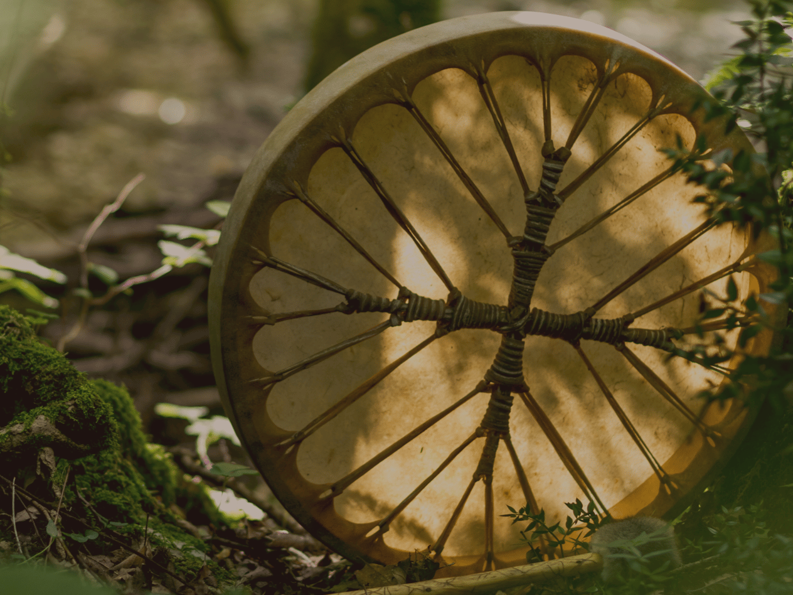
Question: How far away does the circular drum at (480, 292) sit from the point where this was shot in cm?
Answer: 56.3 cm

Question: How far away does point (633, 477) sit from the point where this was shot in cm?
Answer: 60.8 cm

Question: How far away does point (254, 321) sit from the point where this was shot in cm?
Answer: 50.8 cm

